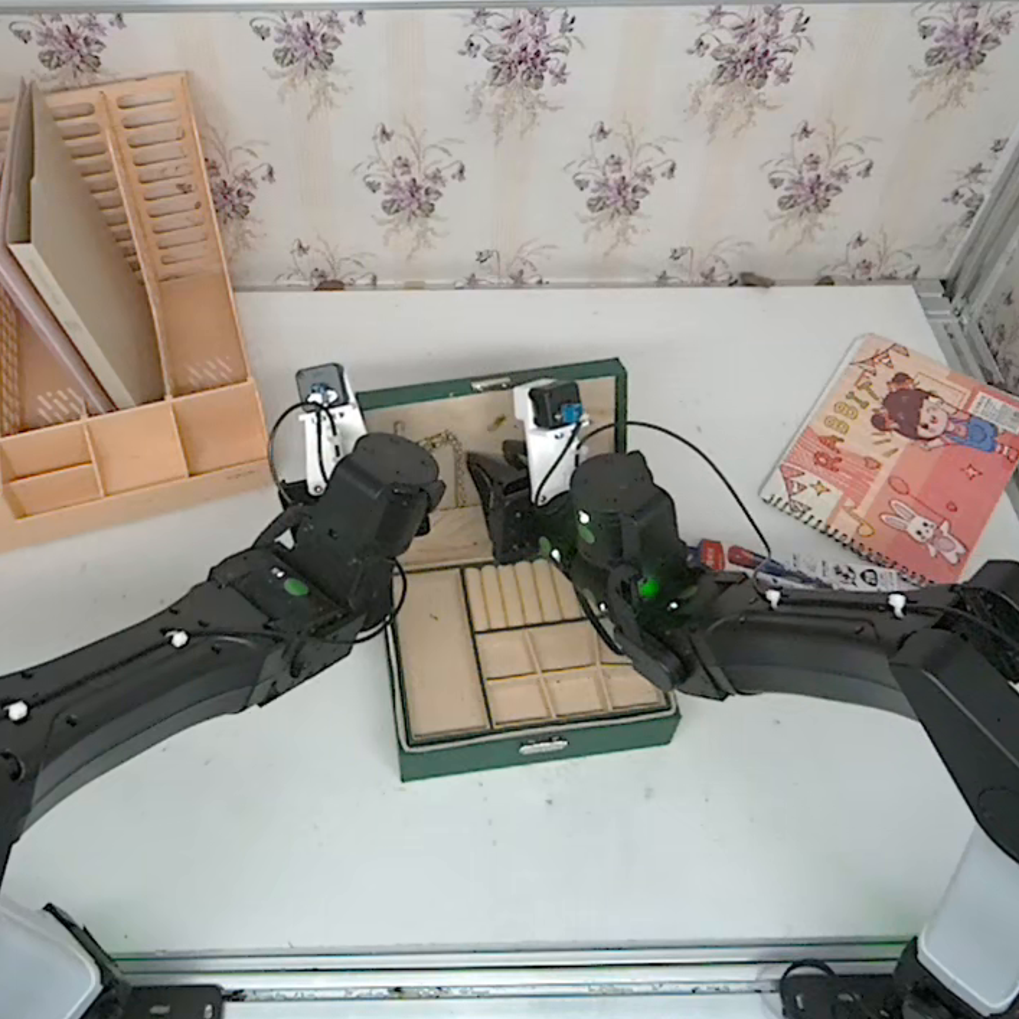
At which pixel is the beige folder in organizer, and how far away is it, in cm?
(61, 231), 101.4 cm
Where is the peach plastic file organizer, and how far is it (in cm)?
(39, 287), 87.7 cm
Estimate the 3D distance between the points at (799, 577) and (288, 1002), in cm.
56.2
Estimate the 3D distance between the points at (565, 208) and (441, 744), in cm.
62.2
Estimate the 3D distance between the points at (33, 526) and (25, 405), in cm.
18.3
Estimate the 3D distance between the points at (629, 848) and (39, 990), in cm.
45.4
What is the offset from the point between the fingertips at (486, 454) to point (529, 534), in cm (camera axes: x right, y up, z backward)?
2.9, -5.6, 8.8
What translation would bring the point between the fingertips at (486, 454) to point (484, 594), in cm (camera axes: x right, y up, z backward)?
0.0, -12.3, -1.7
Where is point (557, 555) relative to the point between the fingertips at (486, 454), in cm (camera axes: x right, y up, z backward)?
4.7, -6.8, 11.6
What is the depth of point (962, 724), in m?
0.48
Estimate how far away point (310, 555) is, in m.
0.66
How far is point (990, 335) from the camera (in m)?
1.24
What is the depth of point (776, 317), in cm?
123.8
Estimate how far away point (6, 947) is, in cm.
53.5
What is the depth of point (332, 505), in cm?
64.3
